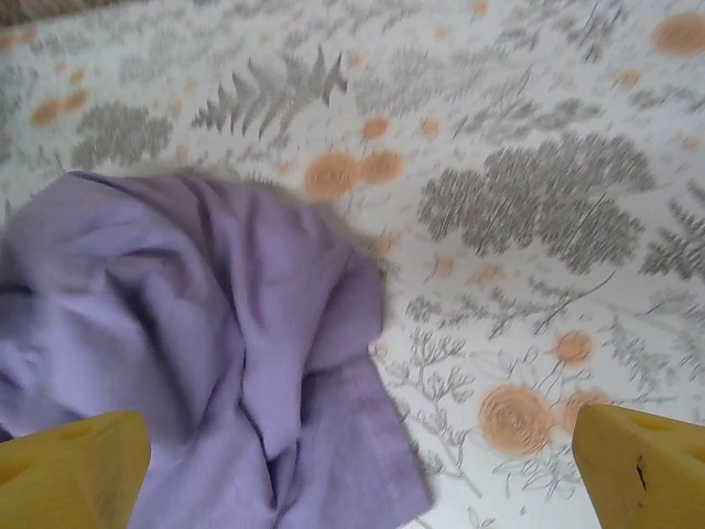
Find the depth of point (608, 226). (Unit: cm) 27.6 cm
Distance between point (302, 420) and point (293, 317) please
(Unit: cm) 6.3 cm
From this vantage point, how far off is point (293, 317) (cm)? 26.0 cm
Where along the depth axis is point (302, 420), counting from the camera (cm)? 26.2 cm
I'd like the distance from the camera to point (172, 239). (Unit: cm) 26.6 cm
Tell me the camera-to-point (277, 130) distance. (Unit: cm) 37.9 cm
